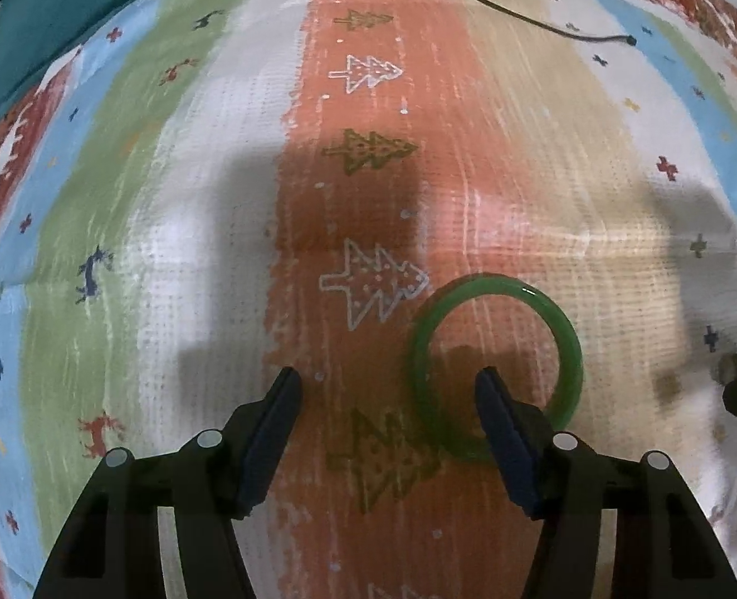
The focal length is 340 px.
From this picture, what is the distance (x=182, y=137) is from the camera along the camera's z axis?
0.510ft

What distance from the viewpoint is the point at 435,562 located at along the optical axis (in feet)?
0.326

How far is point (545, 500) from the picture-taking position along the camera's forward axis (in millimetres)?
59

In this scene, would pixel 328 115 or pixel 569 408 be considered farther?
pixel 328 115

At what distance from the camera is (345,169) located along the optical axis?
145 mm

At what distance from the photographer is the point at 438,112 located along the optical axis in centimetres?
15.7

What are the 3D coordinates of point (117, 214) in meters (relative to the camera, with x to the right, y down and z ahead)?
(-0.135, -0.044, 0.143)

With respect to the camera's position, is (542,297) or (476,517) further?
(542,297)

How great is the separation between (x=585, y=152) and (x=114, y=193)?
10.45 inches

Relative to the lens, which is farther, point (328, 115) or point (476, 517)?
point (328, 115)

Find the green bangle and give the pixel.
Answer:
(496, 369)

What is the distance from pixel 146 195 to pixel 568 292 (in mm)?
209

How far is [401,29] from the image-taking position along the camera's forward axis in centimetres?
17.9

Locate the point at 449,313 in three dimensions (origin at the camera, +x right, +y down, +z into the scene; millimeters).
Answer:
(31, 5, 129)

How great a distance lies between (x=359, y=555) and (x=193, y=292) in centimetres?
12.3

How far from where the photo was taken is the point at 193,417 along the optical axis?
11.8 centimetres

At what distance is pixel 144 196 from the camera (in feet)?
0.475

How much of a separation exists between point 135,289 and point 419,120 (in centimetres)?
16.1
